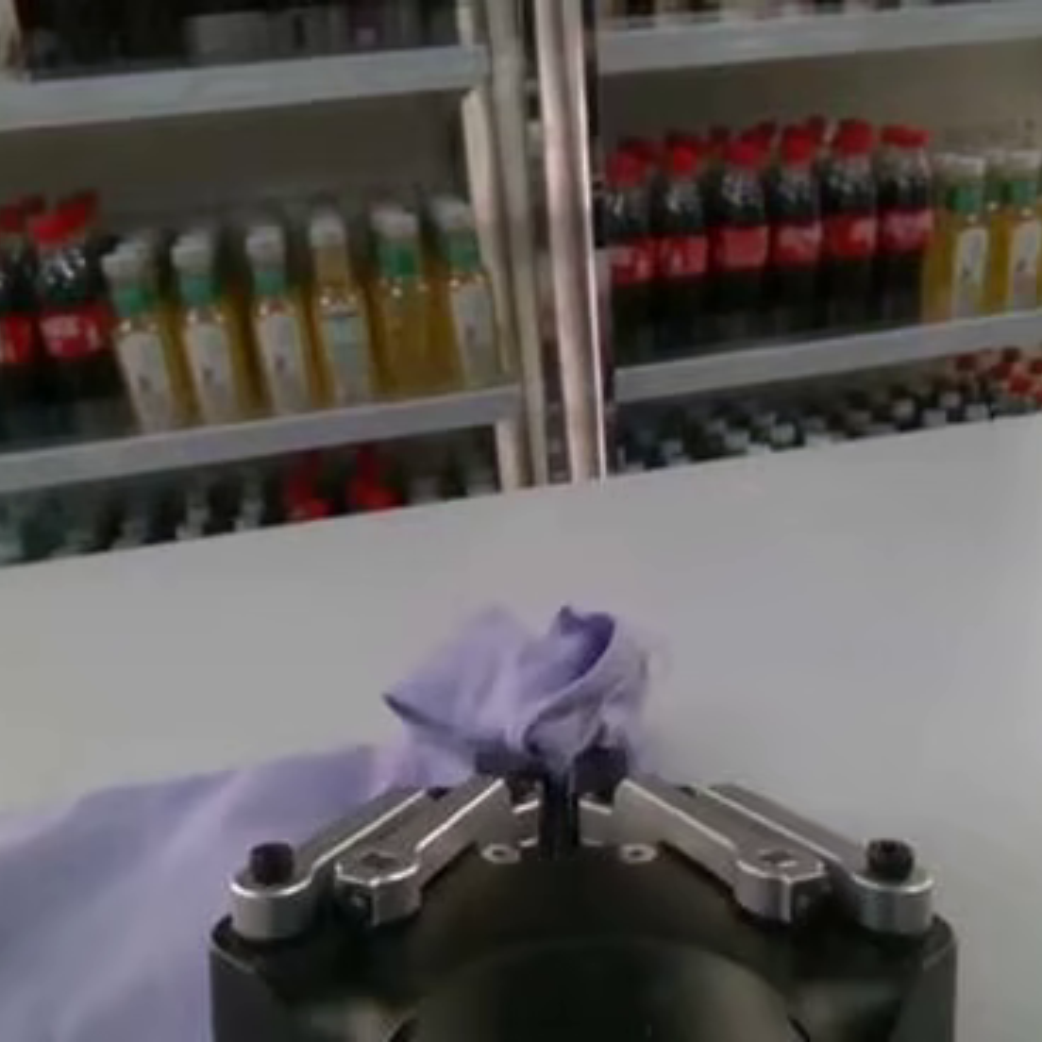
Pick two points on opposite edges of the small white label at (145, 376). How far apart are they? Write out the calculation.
Real size ≈ 10.8 cm
Endpoints: (136, 329), (157, 429)
Size in the image = √((157 - 136)² + (429 - 329)²) = 102 px
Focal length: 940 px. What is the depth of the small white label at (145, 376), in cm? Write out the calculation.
Distance from the camera = focal length × real size / size in the image = 940 × 10.8 / 102 = 99.5 cm
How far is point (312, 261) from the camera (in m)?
1.02
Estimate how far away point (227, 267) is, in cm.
103.6
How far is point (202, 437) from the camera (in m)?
1.02
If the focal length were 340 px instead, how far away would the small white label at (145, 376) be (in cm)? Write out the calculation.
Distance from the camera = focal length × real size / size in the image = 340 × 10.8 / 102 = 36.0 cm
